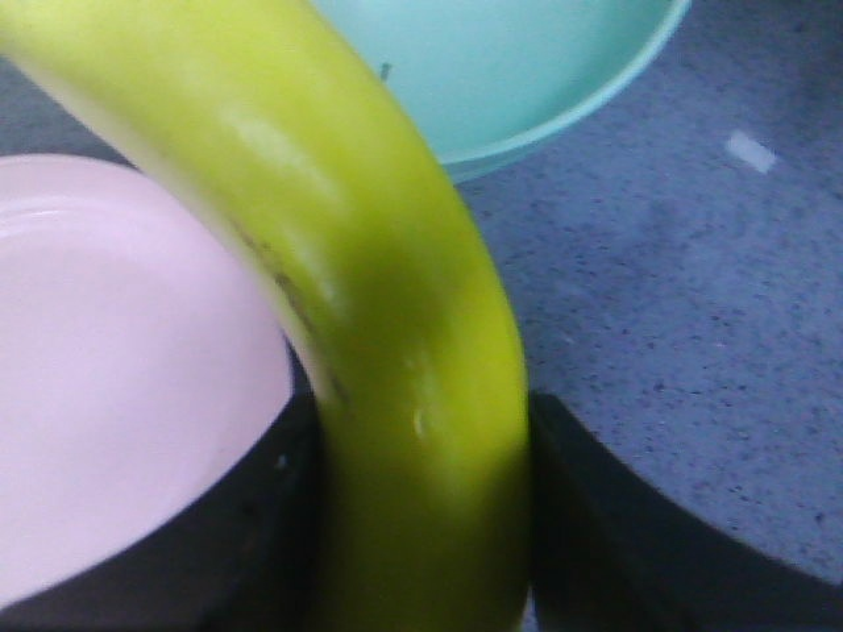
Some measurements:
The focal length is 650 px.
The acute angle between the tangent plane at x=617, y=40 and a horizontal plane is 76 degrees.
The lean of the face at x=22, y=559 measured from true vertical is 89 degrees.
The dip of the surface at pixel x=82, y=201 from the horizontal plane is 42 degrees.
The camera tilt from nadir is 12 degrees.
